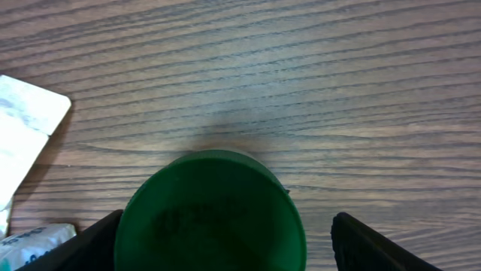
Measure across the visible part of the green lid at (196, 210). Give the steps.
Actual span ≈ 5.7 cm
Endpoints: (125, 210), (296, 210)
Span in pixels = 296 - 125 = 171 px
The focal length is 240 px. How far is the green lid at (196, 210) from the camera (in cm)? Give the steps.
Distance = focal length × actual span / span in pixels = 240 × 5.7 / 171 = 8.0 cm
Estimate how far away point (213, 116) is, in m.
0.166
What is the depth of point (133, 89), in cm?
16.5
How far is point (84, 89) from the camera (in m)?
0.165
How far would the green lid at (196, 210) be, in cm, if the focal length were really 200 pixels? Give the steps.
Distance = focal length × actual span / span in pixels = 200 × 5.7 / 171 = 6.7 cm
